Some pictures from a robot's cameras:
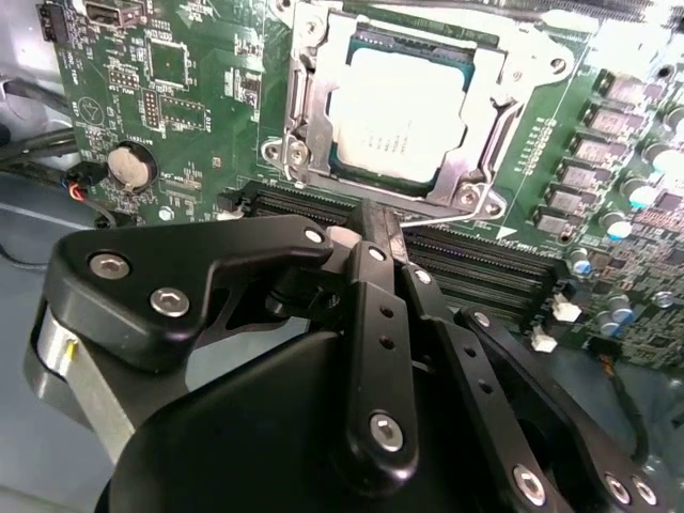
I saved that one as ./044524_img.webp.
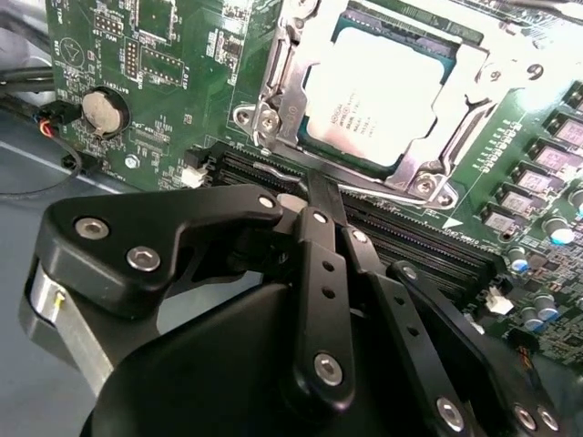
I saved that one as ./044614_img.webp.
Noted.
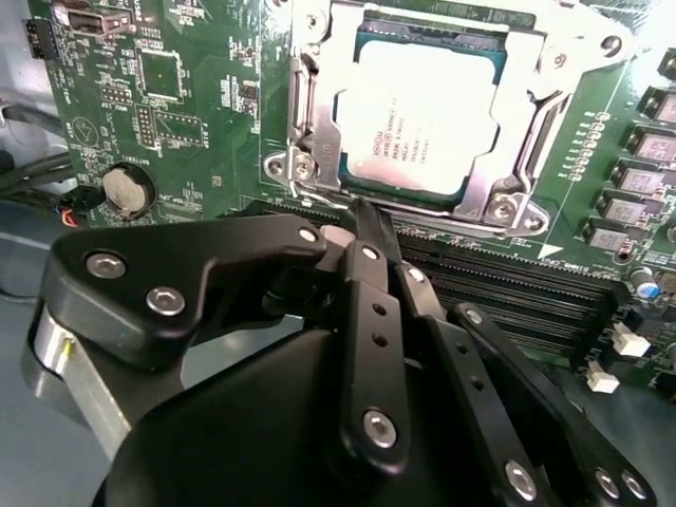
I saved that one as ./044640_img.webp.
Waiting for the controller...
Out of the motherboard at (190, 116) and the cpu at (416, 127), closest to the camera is the cpu.
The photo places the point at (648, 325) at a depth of one hundred thirty-five millimetres.
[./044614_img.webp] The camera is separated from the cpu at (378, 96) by one hundred thirty-two millimetres.
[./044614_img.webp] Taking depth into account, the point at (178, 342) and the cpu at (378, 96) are one hundred eight millimetres apart.
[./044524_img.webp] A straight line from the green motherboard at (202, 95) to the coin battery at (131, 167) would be fifty-one millimetres long.
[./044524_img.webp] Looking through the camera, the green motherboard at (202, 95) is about one hundred seventy-two millimetres away.
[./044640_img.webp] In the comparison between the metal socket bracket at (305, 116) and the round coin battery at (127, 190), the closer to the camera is the metal socket bracket.
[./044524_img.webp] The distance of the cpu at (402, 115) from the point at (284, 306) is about eighty-four millimetres.
